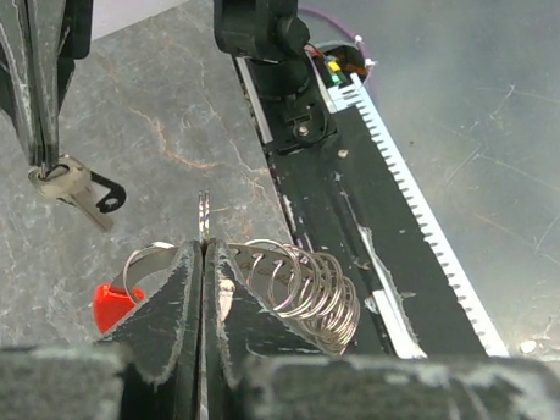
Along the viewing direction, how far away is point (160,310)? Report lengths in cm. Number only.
9.2
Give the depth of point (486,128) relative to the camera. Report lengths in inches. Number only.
21.8
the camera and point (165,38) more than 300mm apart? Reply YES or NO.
YES.
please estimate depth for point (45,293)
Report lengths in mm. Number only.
561
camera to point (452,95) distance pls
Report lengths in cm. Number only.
58.6
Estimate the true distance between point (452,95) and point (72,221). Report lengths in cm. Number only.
45.2
